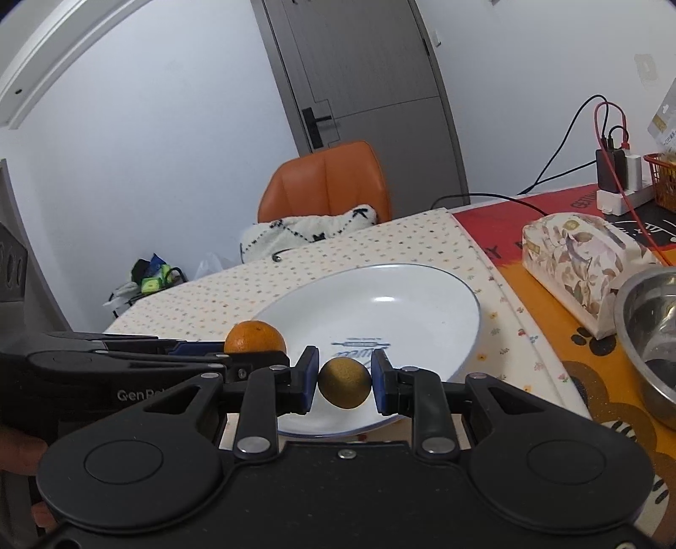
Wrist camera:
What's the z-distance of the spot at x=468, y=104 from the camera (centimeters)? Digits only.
127.7
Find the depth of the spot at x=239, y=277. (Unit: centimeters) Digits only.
55.1
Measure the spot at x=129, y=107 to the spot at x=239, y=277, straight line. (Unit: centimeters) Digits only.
187.6
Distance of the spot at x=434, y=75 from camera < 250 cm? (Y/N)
Y.
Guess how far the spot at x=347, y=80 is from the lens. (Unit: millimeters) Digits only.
1471
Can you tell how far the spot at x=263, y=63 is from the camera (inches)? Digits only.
56.0
